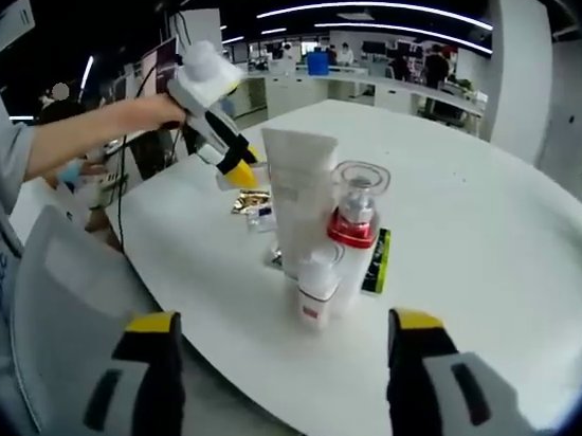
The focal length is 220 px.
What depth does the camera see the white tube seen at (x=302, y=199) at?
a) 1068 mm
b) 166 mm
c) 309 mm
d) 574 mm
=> b)
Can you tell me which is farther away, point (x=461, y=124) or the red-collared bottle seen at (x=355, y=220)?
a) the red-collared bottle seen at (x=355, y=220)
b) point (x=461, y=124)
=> b)
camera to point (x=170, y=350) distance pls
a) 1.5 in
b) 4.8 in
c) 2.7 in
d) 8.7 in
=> c)
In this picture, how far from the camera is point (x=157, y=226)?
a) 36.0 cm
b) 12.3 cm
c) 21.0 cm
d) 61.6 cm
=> a)
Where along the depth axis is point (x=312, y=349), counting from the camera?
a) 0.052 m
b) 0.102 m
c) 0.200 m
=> c)
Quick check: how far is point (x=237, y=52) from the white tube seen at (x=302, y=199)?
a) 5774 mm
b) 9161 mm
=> a)
